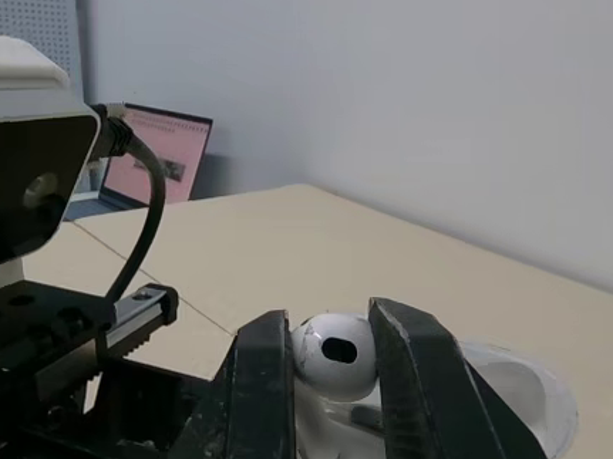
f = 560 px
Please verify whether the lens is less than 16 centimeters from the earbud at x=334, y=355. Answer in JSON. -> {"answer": true}
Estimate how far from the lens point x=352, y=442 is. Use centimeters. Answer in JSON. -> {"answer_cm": 9.3}
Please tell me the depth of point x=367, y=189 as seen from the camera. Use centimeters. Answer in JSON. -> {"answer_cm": 85.0}
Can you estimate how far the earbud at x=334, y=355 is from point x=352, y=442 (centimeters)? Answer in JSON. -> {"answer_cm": 1.6}
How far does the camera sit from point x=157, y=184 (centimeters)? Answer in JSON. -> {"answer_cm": 18.6}
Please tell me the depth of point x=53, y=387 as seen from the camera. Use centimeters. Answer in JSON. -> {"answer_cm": 11.3}
